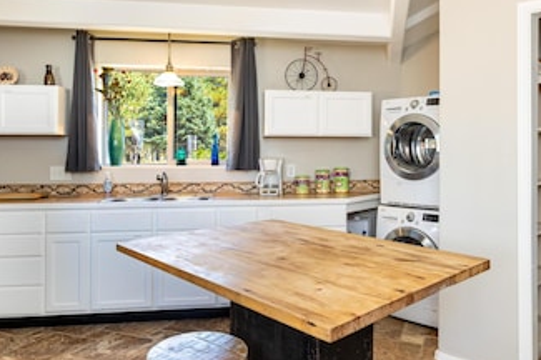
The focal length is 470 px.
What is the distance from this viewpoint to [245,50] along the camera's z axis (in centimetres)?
420

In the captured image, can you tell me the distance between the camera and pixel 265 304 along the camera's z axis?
1.45 meters

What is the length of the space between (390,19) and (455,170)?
1644 mm

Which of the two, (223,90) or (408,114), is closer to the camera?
(408,114)

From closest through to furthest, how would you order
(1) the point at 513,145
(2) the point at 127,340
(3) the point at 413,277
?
(3) the point at 413,277, (1) the point at 513,145, (2) the point at 127,340

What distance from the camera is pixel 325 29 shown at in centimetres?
390

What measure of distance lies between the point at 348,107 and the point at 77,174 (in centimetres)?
249

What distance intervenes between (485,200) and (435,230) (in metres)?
0.61

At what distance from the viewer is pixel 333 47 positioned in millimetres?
4491

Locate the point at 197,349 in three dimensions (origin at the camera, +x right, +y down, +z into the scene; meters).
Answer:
(-0.27, 0.62, 1.79)

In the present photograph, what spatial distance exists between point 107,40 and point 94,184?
4.23ft

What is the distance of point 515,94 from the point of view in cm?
252

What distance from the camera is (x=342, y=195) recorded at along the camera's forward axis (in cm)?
417

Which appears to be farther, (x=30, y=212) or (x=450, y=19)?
(x=30, y=212)

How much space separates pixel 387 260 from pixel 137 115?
3.23m

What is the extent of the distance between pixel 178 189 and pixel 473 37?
109 inches

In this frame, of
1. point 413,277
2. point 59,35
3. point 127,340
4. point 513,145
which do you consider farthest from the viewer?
point 59,35

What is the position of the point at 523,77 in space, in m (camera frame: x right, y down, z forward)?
(1.40, -0.57, 2.48)

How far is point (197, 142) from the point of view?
14.9 feet

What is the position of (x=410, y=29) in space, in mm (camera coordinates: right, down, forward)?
(1290, -1392, 4154)

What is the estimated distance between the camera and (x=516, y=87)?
2.51 meters

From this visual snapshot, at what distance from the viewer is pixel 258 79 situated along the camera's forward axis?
14.3 ft

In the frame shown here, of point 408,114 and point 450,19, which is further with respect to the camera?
point 408,114
